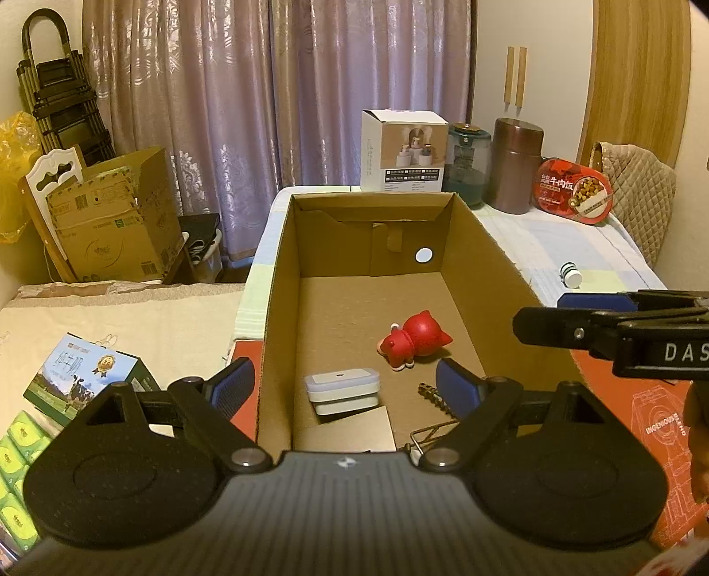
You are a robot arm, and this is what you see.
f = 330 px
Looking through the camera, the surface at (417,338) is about 33.9 cm away.
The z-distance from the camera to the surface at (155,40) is 102.5 cm.
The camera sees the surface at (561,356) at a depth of 20.5 cm.
